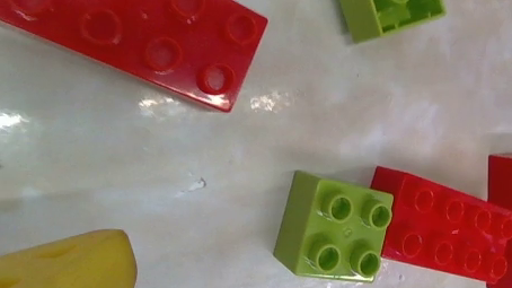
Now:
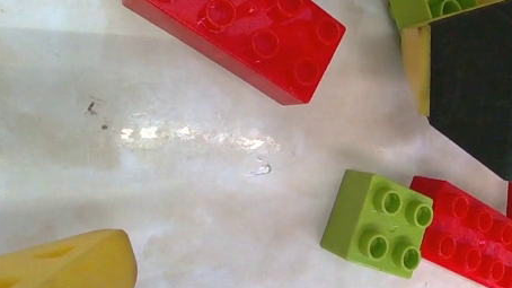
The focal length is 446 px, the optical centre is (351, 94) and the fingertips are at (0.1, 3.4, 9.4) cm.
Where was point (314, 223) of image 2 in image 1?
[265, 232]
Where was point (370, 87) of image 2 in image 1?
[316, 76]
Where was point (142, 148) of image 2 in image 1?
[46, 181]
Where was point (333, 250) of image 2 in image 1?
[284, 262]
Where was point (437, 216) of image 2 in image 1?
[398, 213]
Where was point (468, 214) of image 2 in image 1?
[434, 206]
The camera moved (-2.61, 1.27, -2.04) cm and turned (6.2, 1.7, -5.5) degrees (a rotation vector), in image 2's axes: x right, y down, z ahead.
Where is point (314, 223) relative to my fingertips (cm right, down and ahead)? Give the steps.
Same point in image 1: (265, 232)
Lens distortion: small
Corrected for the turn = (265, 232) rotated by (-6.2, -1.7, 5.5) degrees = (232, 278)
Disparity in x = 232 - 314 = -82 px
Pixels from centre = 232 - 351 = -119 px
Depth = (focal length · move right - pixels from centre · move ahead) / disparity = (446 · (-2.61) - (-119) · (-2.04)) / (-82) = (-1164.06 - 242.76) / (-82) = -1406.82 / (-82) = 17.2 cm
Right of the camera = (x - centre x) · depth / focal length = (314 - 351) · 17.2 / 446 = -1.4 cm
Down from the camera = (y - centre y) · depth / focal length = (223 - 94) · 17.2 / 446 = 5.0 cm
From the fingertips = (right, down, depth) - fingertips = (-1.4, 5.0, 17.2) - (0.1, 3.4, 9.4) = (-1.5, 1.6, 7.8) cm
Would the fingertips close on that exact spot? no
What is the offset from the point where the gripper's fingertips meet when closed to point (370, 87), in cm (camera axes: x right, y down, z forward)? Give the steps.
Same point in image 1: (316, 76)
Lens distortion: small
Corrected for the turn = (316, 76) rotated by (-6.2, -1.7, 5.5) degrees = (302, 120)
Disparity in x = 302 - 370 = -68 px
Pixels from centre = 302 - 351 = -49 px
Depth = (focal length · move right - pixels from centre · move ahead) / disparity = (446 · (-2.61) - (-49) · (-2.04)) / (-68) = (-1164.06 - 99.96) / (-68) = -1264.02 / (-68) = 18.6 cm
Right of the camera = (x - centre x) · depth / focal length = (370 - 351) · 18.6 / 446 = 0.8 cm
Down from the camera = (y - centre y) · depth / focal length = (87 - 94) · 18.6 / 446 = -0.3 cm
From the fingertips = (right, down, depth) - fingertips = (0.8, -0.3, 18.6) - (0.1, 3.4, 9.4) = (0.7, -3.7, 9.2) cm
Would the fingertips close on that exact spot? no
